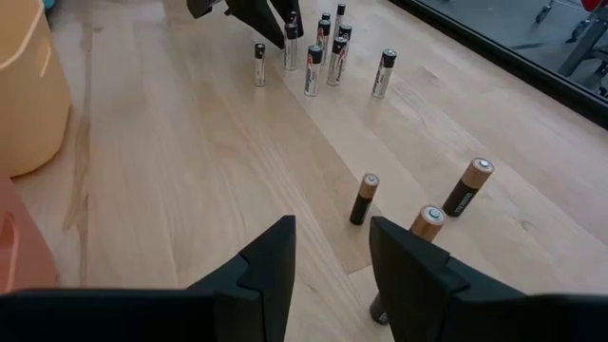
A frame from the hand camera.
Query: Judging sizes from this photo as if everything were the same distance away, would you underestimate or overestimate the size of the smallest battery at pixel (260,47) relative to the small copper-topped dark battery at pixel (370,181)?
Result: underestimate
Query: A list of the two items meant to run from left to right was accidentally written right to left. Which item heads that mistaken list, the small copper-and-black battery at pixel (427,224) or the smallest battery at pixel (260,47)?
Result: the small copper-and-black battery
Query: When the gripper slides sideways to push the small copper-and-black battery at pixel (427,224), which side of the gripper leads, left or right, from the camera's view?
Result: right
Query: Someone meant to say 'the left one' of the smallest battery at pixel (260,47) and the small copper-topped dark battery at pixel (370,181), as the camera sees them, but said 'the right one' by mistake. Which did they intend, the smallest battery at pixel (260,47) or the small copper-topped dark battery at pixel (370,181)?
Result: the smallest battery
